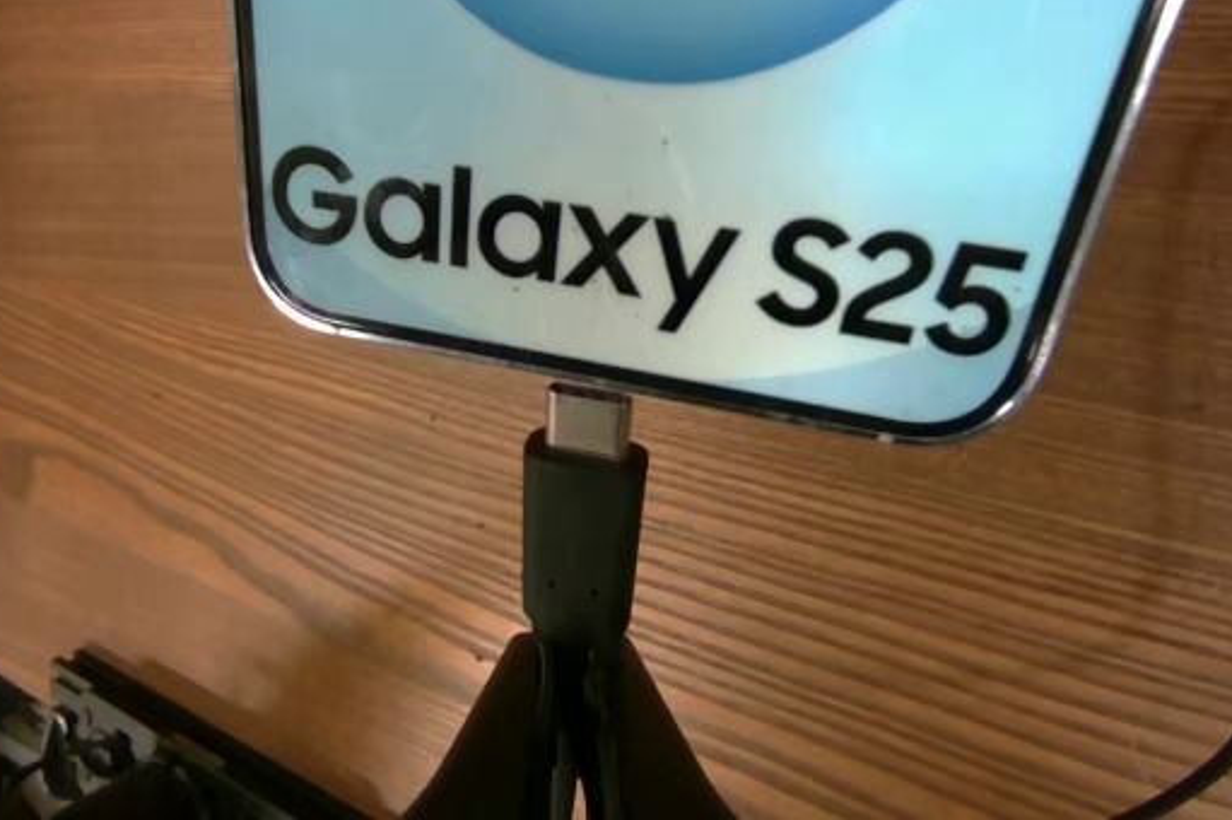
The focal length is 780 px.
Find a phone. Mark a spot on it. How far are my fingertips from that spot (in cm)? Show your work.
Where the fingertips would meet: at (571, 671), depth ≈ 9.5 cm
Phone: at (695, 177), depth ≈ 6.2 cm
Ahead = object depth − fingertip depth = 6.2 − 9.5 = -3.3 cm
Right of the fingertips ≈ 1.0 cm
Down from the fingertips ≈ -5.1 cm
Distance = √(ahead² + right² + down²) = √((-3.3)² + 1.0² + (-5.1)²) = 6.2 cm
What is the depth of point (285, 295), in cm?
7.5
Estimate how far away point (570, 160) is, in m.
0.064
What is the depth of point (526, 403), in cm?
33.0
